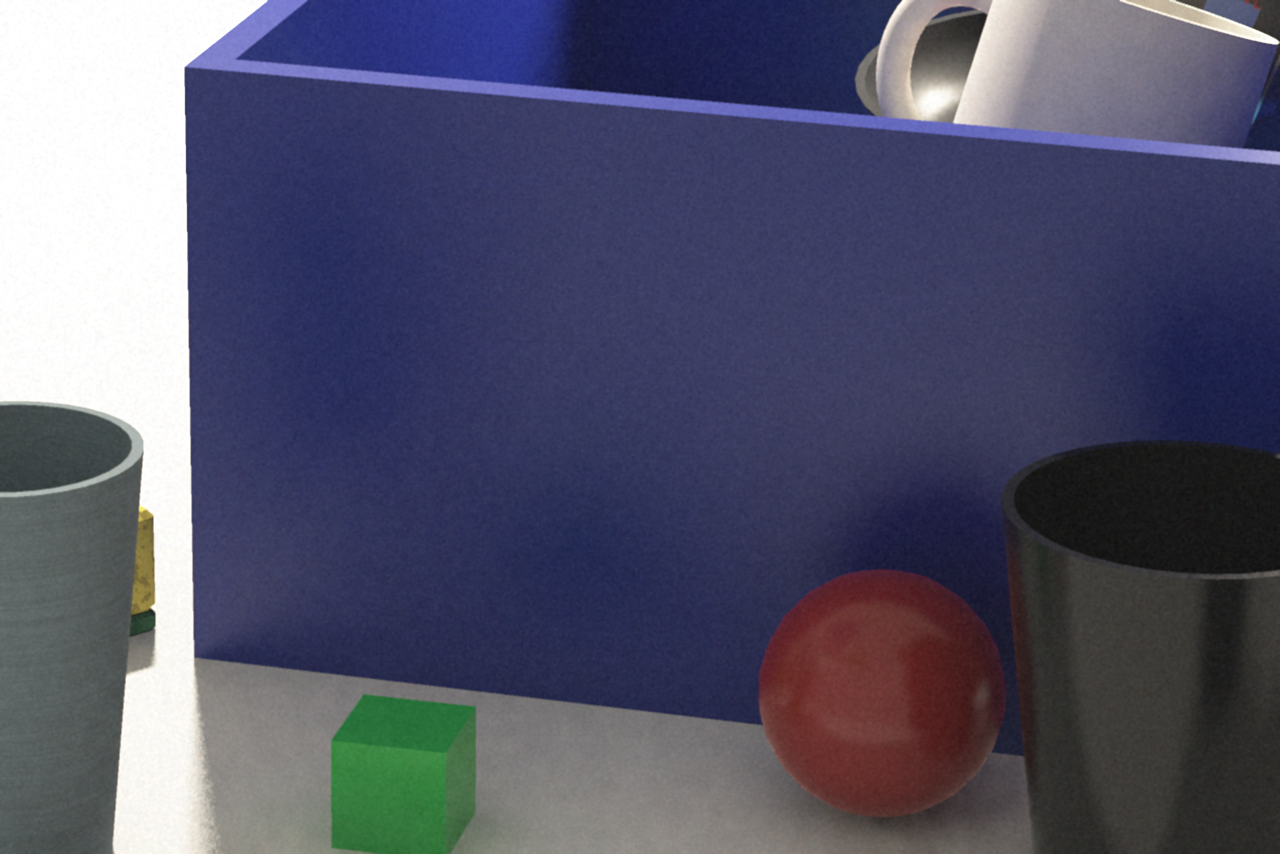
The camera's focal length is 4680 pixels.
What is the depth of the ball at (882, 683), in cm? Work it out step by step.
Real size: about 6.3 cm
Endpoints: (882, 570), (882, 816)
Size in pixels = 816 - 570 = 246 px
Depth = focal length * real size / size in pixels = 4680 * 6.3 / 246 = 119.9 cm
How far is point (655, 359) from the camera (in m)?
1.232
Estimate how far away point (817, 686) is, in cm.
117.7
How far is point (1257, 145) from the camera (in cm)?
157.7
